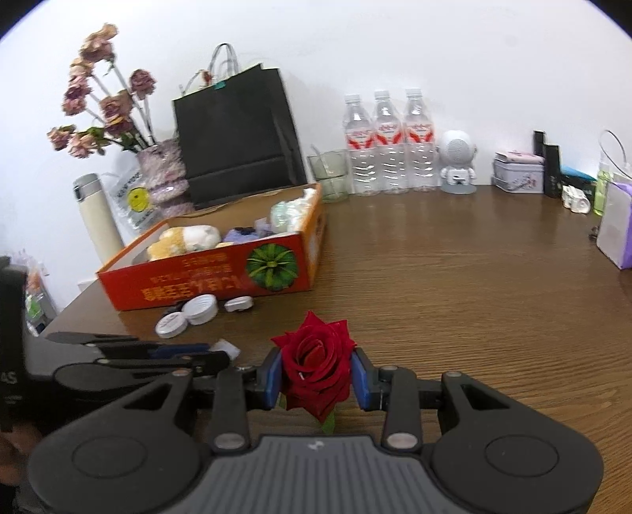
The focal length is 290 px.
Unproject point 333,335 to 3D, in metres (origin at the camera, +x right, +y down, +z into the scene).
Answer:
(0.007, 0.024, 0.136)

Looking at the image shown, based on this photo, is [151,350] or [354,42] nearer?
[151,350]

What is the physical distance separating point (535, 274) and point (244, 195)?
54.7cm

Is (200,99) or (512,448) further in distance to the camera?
(200,99)

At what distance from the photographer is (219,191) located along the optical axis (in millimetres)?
599

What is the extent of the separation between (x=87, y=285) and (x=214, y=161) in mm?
1049

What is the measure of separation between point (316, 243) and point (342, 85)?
40.1 centimetres

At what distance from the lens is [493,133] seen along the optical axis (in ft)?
1.646

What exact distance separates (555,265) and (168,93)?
87.9 centimetres

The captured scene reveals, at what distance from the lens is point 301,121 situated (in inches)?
23.10

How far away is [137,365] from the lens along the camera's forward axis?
0.493 ft

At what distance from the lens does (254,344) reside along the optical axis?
267mm

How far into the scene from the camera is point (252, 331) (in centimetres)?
28.4

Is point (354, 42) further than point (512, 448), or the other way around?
point (354, 42)

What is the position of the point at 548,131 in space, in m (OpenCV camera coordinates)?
(0.533, -0.355, 0.451)

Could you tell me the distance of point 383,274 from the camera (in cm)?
32.5

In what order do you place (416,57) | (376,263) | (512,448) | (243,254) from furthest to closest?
(416,57)
(376,263)
(243,254)
(512,448)

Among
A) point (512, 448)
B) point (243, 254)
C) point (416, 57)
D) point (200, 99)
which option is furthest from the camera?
point (200, 99)

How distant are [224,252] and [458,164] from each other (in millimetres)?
487

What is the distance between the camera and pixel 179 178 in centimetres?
61.6

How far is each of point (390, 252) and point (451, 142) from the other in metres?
0.314

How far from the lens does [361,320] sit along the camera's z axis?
267 millimetres

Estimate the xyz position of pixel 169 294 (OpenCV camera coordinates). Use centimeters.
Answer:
(-19.3, 1.3, 34.8)
